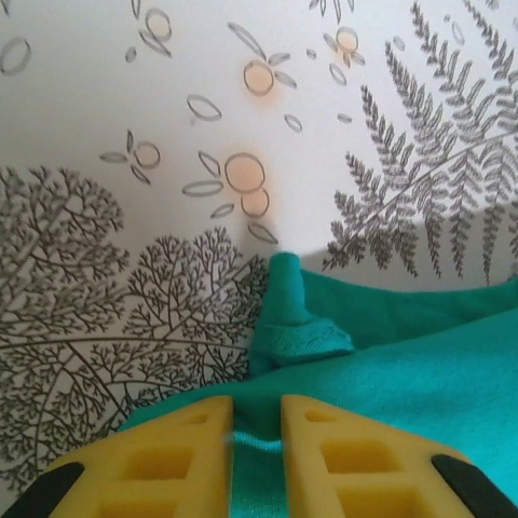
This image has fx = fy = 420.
How far is the teal t-shirt at <462, 368> from my fingertips? Round it. Tell me briefly.
Close to 0.06 metres.
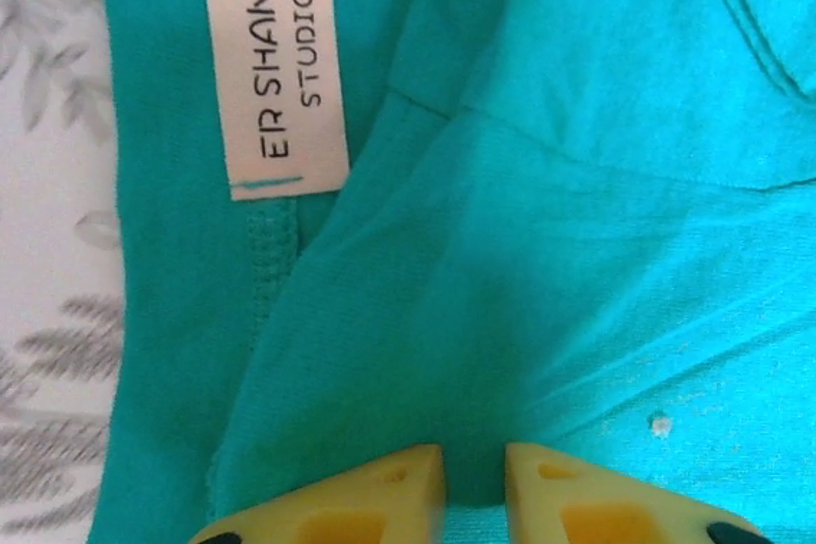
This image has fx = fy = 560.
How far is the label from my fingertips? Round it. Tell me briefly.
Close to 0.07 metres.
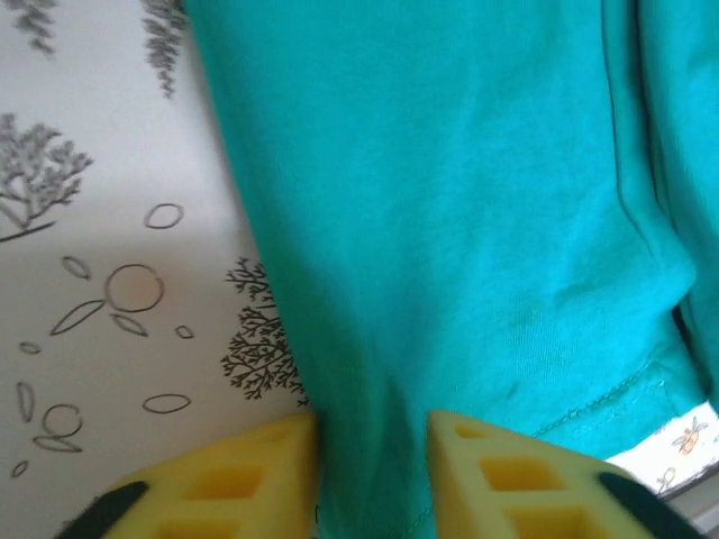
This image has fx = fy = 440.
How far is the teal cloth at <449, 168> from my fingertips? Round it. Tell me briefly.
Close to 0.06 metres.
